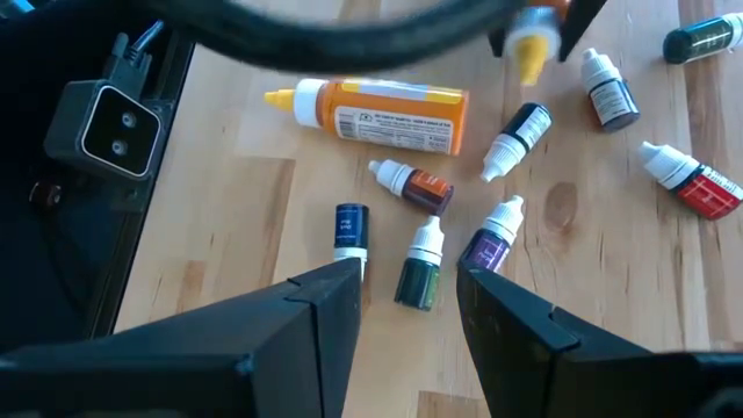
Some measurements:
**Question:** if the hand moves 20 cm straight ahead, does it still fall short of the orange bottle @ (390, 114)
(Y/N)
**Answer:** N

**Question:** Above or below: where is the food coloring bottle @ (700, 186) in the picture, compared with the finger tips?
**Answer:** above

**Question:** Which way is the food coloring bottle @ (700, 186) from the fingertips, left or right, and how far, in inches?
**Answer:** 5.6 in right

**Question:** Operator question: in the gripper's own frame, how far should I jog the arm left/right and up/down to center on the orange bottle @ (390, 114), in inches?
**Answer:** 0.2 in left, 1.3 in up

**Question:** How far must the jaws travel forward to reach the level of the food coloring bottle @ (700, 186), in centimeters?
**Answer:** approximately 7.5 cm

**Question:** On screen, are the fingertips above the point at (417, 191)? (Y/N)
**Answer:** N

